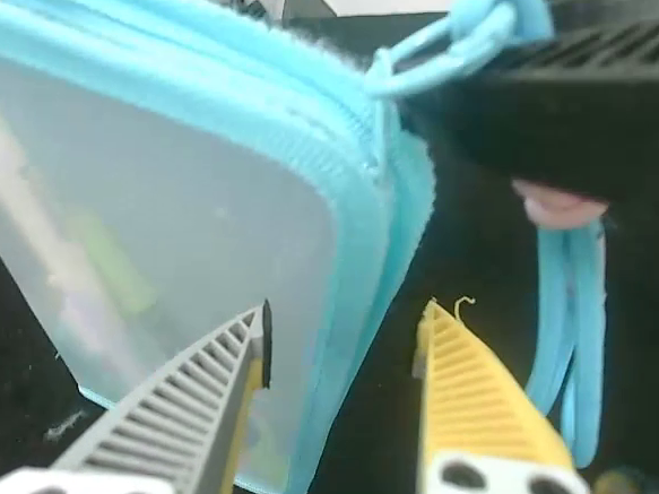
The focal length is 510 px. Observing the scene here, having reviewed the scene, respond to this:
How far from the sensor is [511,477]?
78 mm

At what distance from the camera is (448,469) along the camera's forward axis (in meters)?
0.081

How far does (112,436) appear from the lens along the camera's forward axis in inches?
3.02

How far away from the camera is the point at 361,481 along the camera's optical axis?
26.4cm

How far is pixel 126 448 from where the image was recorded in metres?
0.077

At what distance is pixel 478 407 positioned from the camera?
3.89 inches

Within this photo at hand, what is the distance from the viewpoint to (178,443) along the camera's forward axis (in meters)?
0.082

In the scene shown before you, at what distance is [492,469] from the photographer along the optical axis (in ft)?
0.263

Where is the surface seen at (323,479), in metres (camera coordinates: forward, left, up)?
(0.262, 0.003, -0.116)
